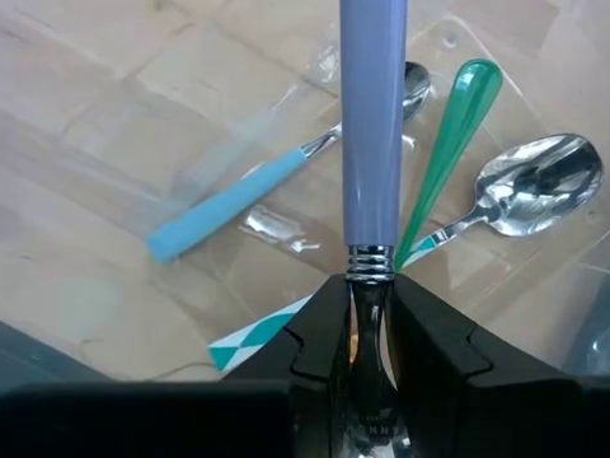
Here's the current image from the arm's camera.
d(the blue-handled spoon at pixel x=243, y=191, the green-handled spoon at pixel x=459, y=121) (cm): 12
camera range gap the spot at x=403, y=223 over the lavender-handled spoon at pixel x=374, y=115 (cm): 12
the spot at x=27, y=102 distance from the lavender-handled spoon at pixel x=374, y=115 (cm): 22
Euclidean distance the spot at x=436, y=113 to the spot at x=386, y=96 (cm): 13
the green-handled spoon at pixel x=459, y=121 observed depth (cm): 21
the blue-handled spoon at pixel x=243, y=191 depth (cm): 22
